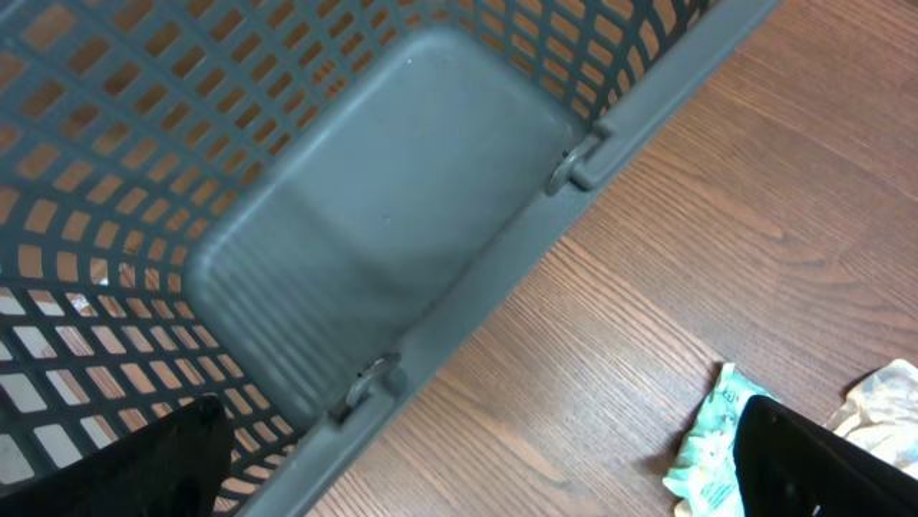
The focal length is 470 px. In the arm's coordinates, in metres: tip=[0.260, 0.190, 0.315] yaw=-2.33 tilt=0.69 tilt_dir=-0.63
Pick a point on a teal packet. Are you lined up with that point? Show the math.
Teal packet: pixel (699, 480)
Going straight down, the gripper lands at: (498, 383)
Gap right in the image ~ 0.155 m
Gap up in the image ~ -0.072 m
Image right, in the arm's axes = (cos(yaw), sin(yaw)) = (cos(-2.33), sin(-2.33)) = (-0.688, -0.725)
Image up, in the arm's axes = (-sin(yaw), cos(yaw)) = (0.725, -0.688)
Move = gap right * image right + gap up * image up = 0.155 * (-0.688, -0.725) + (-0.072) * (0.725, -0.688) = (-0.159, -0.063) m
Goal = tip + move = (0.260, 0.190) + (-0.159, -0.063) = (0.101, 0.127) m
Distance to move = sqrt((-0.159)**2 + (-0.063)**2) = 0.171 m
Lined up (within 0.02 m)? 0.171 >= 0.02, so no
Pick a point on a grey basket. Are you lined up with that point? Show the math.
Grey basket: pixel (301, 170)
Going straight down, the gripper lands at: (498, 383)
Gap right in the image ~ -0.187 m
Gap up in the image ~ 0.198 m
Image right, in the arm's axes = (cos(yaw), sin(yaw)) = (cos(-2.33), sin(-2.33)) = (-0.688, -0.725)
Image up, in the arm's axes = (-sin(yaw), cos(yaw)) = (0.725, -0.688)
Move = gap right * image right + gap up * image up = -0.187 * (-0.688, -0.725) + 0.198 * (0.725, -0.688) = (0.272, -0.001) m
Goal = tip + move = (0.260, 0.190) + (0.272, -0.001) = (0.532, 0.189) m
Distance to move = sqrt(0.272**2 + (-0.001)**2) = 0.272 m
Lined up (within 0.02 m)? 0.272 >= 0.02, so no
